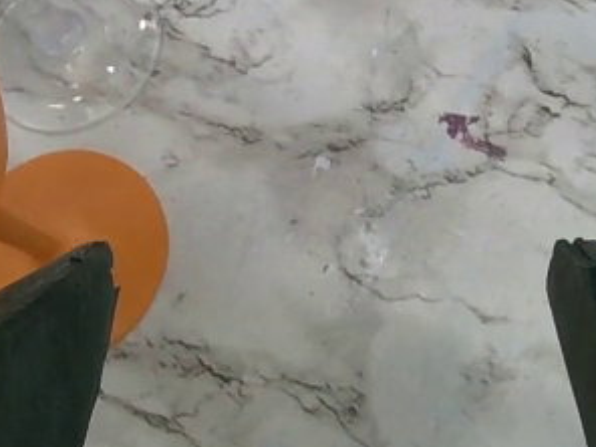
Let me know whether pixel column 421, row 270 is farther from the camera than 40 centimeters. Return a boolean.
False

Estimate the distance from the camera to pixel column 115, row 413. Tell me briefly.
Roughly 25.5 centimeters from the viewpoint.

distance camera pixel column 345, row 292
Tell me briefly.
The depth is 25.2 centimeters.

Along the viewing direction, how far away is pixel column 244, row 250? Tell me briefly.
Looks like 26.2 centimeters.

